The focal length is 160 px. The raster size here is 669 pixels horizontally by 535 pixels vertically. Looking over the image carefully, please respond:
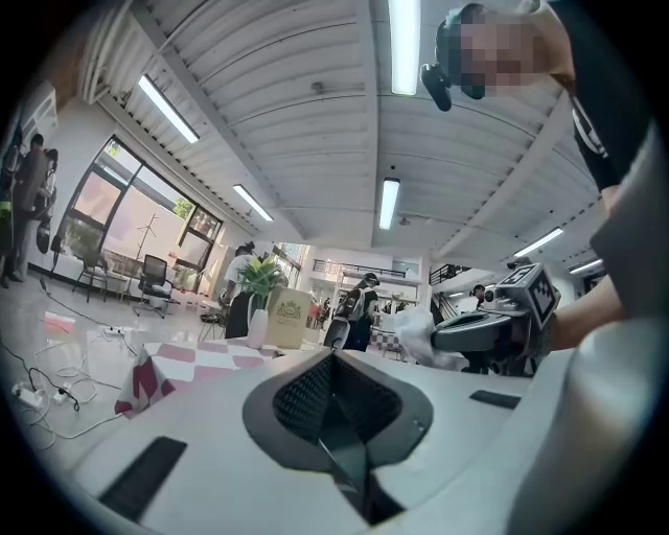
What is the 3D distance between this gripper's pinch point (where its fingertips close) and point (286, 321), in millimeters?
515

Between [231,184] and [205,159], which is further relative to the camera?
[231,184]

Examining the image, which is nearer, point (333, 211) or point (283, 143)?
point (283, 143)

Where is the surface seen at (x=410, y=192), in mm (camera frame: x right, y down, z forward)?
(1232, -1220, 2311)

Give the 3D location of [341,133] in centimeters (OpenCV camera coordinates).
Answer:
(7.5, -164.5, 159.6)

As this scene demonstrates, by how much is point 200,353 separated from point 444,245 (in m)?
4.573

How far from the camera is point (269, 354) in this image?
431 millimetres

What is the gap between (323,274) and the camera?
14.938ft

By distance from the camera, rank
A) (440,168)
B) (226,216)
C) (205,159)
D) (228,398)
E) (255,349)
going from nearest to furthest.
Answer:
(228,398)
(255,349)
(440,168)
(205,159)
(226,216)

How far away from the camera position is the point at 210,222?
11.799 ft

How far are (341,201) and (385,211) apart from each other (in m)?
0.973

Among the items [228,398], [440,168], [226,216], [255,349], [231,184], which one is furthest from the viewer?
[226,216]

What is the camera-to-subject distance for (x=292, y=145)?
6.139 feet

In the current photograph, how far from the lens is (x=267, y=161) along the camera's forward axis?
218.6 cm

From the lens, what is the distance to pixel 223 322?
2.944 metres

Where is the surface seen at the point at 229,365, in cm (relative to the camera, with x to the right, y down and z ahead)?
(-24.3, 22.7, 28.8)

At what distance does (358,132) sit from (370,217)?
65.35 inches

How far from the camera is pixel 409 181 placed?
6.894ft

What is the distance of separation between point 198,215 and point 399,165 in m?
4.589

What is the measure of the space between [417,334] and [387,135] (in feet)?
7.170

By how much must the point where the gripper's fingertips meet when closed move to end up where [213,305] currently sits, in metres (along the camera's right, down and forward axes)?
(-1.408, 0.396, 1.422)

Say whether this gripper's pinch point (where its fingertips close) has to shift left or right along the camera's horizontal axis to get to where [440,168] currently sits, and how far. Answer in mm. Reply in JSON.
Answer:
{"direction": "right", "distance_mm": 1430}

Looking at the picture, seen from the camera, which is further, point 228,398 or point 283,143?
point 283,143

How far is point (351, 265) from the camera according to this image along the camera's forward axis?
4436mm

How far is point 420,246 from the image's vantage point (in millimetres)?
3903

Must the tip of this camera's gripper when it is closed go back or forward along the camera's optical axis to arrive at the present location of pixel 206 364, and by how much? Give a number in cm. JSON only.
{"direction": "forward", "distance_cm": 14.2}

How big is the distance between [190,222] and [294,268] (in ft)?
10.278
